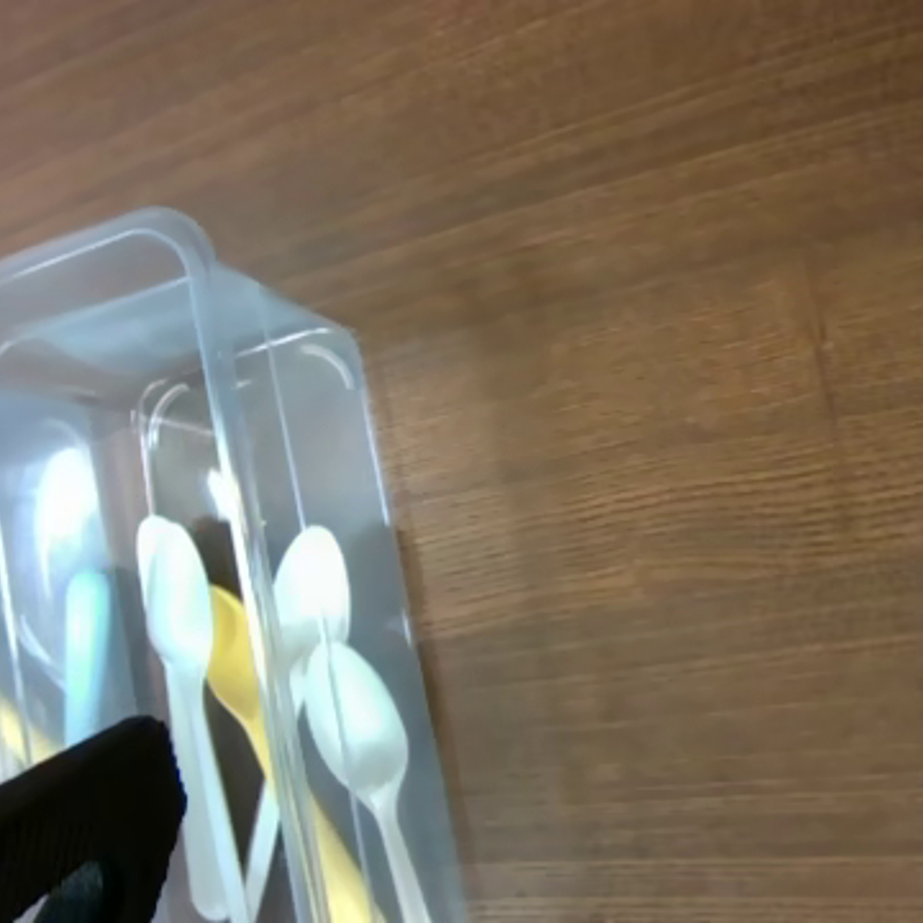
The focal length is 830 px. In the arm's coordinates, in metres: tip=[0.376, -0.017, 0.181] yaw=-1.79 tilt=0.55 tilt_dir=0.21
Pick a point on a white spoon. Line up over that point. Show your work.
White spoon: pixel (357, 726)
Spot straight below the gripper: (724, 598)
Error right in the picture ~ -0.132 m
Error up in the picture ~ -0.051 m
Picture right, in the arm's axes = (cos(yaw), sin(yaw)) = (cos(-1.79), sin(-1.79)) = (-0.217, -0.976)
Picture up, in the arm's axes = (-sin(yaw), cos(yaw)) = (0.976, -0.217)
Move = error right * picture right + error up * picture up = -0.132 * (-0.217, -0.976) + (-0.051) * (0.976, -0.217) = (-0.021, 0.140) m
New position = tip + move = (0.376, -0.017) + (-0.021, 0.140) = (0.355, 0.123) m
Length of the move = sqrt((-0.021)**2 + 0.140**2) = 0.142 m
Lined up before moving (within 0.02 m)? 0.142 >= 0.02, so no
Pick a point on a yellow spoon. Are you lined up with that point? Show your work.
Yellow spoon: pixel (232, 678)
Spot straight below the gripper: (724, 598)
Error right in the picture ~ -0.187 m
Error up in the picture ~ -0.036 m
Picture right, in the arm's axes = (cos(yaw), sin(yaw)) = (cos(-1.79), sin(-1.79)) = (-0.217, -0.976)
Picture up, in the arm's axes = (-sin(yaw), cos(yaw)) = (0.976, -0.217)
Move = error right * picture right + error up * picture up = -0.187 * (-0.217, -0.976) + (-0.036) * (0.976, -0.217) = (0.005, 0.190) m
New position = tip + move = (0.376, -0.017) + (0.005, 0.190) = (0.381, 0.173) m
Length of the move = sqrt(0.005**2 + 0.190**2) = 0.190 m
Lined up (within 0.02 m)? 0.190 >= 0.02, so no
